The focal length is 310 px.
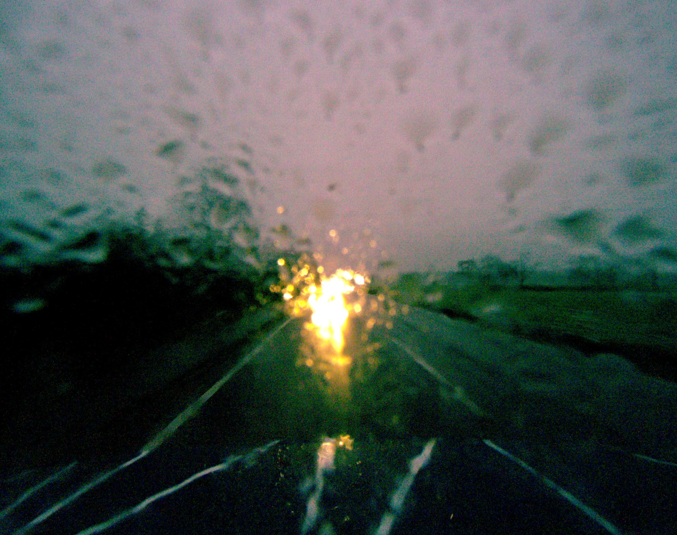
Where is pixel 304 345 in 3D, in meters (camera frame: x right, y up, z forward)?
(-0.93, -2.08, 7.99)

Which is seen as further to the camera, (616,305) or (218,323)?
(616,305)

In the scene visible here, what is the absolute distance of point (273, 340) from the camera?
888 cm

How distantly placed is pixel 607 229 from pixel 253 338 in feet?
30.0

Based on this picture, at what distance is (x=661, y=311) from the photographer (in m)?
28.0

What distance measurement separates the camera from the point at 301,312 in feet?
55.5

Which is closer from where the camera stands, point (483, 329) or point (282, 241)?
point (483, 329)

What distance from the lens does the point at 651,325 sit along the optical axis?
19.2 metres

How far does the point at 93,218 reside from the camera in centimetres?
4123

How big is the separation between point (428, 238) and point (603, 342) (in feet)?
50.1

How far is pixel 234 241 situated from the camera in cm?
2886

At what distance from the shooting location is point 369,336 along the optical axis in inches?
359

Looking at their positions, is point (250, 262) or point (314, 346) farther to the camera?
point (250, 262)

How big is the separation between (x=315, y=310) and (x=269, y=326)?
590 cm

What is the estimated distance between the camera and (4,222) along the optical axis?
25.7 metres

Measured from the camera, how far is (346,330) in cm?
1038

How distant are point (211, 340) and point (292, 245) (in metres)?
49.7

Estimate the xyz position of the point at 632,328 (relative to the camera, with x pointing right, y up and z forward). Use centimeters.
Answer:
(1647, -350, 1764)

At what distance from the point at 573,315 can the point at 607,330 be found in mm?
8816

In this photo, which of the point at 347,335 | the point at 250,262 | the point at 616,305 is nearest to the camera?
the point at 347,335

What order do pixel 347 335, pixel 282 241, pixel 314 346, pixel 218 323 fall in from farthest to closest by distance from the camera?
pixel 282 241
pixel 218 323
pixel 347 335
pixel 314 346

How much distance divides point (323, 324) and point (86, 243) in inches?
310

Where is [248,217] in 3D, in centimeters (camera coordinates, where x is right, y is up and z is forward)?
(-857, 467, 2872)
